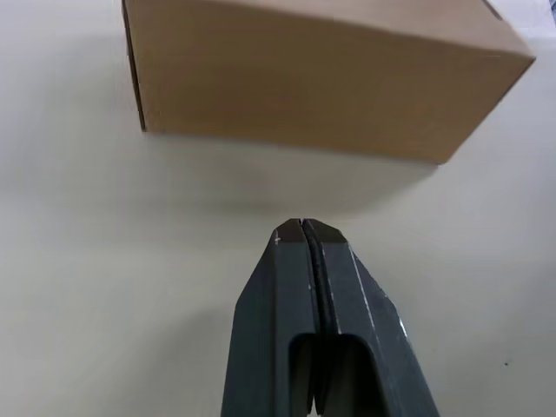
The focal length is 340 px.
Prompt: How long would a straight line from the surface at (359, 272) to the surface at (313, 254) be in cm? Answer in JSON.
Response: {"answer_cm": 1.0}

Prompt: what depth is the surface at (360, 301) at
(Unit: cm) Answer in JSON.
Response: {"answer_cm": 6.1}

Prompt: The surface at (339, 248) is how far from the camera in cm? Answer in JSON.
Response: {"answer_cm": 7.1}

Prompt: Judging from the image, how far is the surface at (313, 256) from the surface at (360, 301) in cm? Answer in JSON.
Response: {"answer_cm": 1.4}

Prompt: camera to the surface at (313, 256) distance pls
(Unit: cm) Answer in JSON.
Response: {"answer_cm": 7.1}

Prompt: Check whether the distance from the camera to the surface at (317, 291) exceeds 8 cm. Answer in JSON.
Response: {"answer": false}

